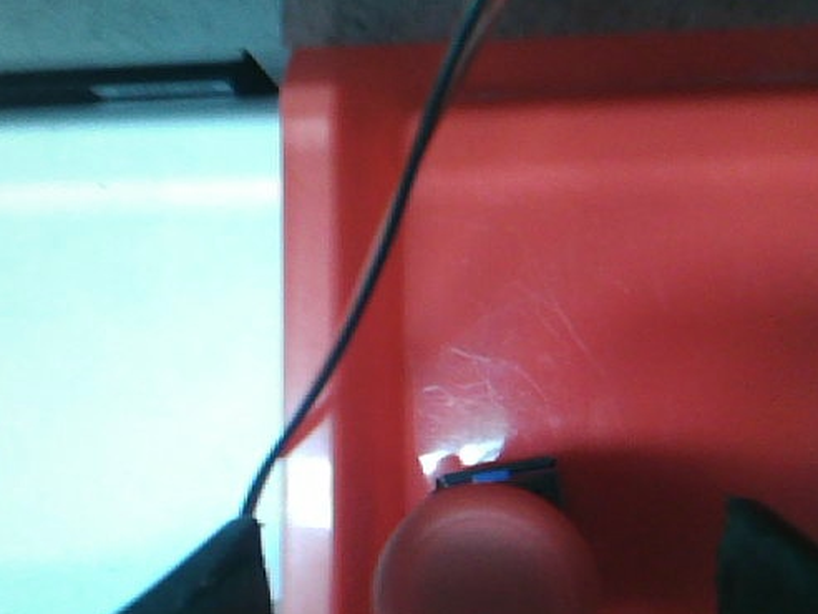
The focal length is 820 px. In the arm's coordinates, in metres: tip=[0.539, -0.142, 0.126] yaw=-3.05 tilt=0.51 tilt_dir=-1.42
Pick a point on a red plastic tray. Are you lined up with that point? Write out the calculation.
Red plastic tray: pixel (702, 292)
Going straight down, the gripper lands at: (509, 562)
Gap right in the picture ≈ 0.049 m
Gap up in the picture ≈ 0.059 m
Picture right, in the arm's axes = (cos(yaw), sin(yaw)) = (cos(-3.05), sin(-3.05)) = (-0.996, -0.091)
Picture up, in the arm's axes = (-sin(yaw), cos(yaw)) = (0.091, -0.996)
Move = gap right × picture right + gap up × picture up = 0.049 × (-0.996, -0.091) + 0.059 × (0.091, -0.996) = (-0.043, -0.063) m
Target = tip + move = (0.539, -0.142) + (-0.043, -0.063) = (0.496, -0.205) m
Length of the move = √((-0.043)² + (-0.063)²) = 0.076 m
Lined up (within 0.02 m)? 0.076 ≥ 0.02, so no
